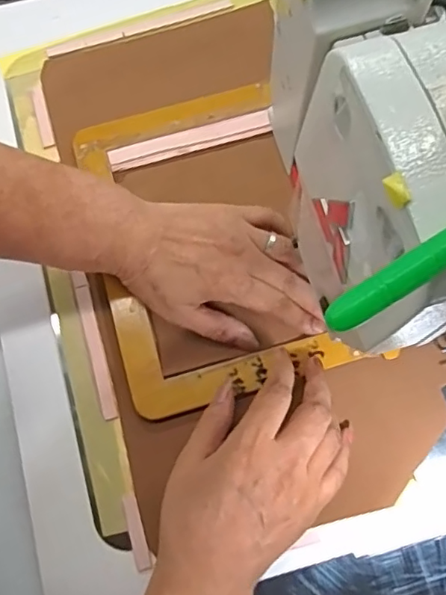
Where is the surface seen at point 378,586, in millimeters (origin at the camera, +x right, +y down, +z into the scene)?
(104, 192, 372)

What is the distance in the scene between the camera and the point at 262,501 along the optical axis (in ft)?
1.058

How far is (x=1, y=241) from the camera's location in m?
0.336

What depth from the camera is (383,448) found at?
0.386 m

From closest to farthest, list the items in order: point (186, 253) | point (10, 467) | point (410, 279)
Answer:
point (410, 279), point (186, 253), point (10, 467)

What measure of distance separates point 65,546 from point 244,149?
0.326m

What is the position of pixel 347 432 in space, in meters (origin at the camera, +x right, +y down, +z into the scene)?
(0.087, 0.094, 0.386)

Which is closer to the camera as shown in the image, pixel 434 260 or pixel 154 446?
pixel 434 260

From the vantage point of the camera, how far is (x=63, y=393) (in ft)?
1.383

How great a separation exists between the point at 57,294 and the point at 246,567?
234mm

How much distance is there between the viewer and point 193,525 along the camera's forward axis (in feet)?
1.049

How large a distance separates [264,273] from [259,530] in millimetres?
163

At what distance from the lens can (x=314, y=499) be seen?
34.3 centimetres

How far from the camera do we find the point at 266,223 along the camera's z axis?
40.1 centimetres

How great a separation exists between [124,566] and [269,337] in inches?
7.34

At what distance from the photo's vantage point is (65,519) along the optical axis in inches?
15.79

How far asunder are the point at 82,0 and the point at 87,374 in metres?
0.338

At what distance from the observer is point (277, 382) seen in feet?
1.144

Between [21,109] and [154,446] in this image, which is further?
[21,109]

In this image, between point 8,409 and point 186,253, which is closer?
point 186,253

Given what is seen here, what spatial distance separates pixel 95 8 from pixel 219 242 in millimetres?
278

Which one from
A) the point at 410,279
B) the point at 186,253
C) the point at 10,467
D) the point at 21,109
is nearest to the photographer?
the point at 410,279

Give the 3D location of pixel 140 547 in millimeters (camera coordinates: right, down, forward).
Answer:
(-55, 167, 377)
